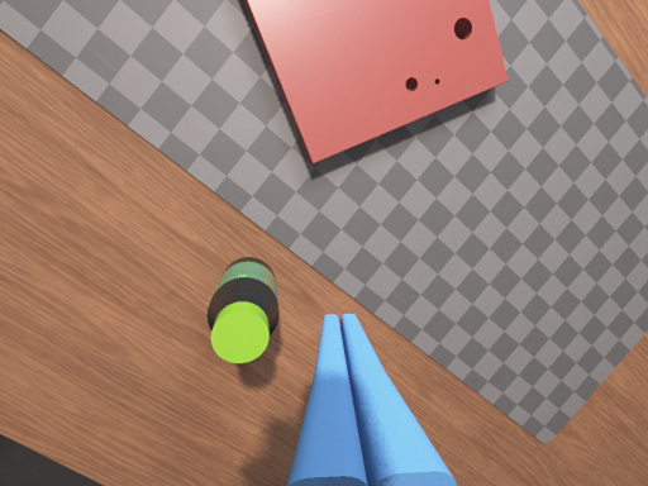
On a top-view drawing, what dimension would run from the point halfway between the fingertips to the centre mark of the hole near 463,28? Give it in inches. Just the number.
8.0
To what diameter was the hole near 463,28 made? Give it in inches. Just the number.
0.6
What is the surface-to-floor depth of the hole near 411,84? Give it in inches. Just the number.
0.3
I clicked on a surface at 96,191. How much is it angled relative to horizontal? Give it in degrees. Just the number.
0
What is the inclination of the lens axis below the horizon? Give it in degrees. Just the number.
75
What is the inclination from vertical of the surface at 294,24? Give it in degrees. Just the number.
90
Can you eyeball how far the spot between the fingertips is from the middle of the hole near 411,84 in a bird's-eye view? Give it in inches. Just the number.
5.9
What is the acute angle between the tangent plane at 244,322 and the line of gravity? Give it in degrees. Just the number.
90
